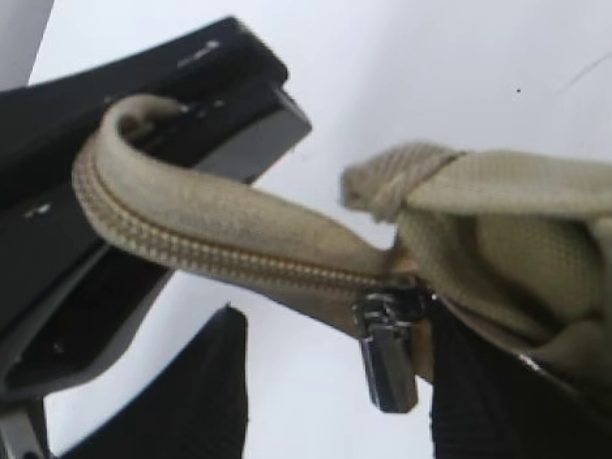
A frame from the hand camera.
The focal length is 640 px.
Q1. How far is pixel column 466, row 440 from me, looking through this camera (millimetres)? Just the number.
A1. 93

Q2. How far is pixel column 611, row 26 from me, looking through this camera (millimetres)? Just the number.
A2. 250

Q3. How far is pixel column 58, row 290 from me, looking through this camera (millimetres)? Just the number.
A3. 119

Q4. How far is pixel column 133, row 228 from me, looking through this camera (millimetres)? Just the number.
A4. 101

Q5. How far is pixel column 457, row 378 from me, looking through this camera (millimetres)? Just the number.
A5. 96

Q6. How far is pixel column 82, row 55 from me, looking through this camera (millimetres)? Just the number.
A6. 480

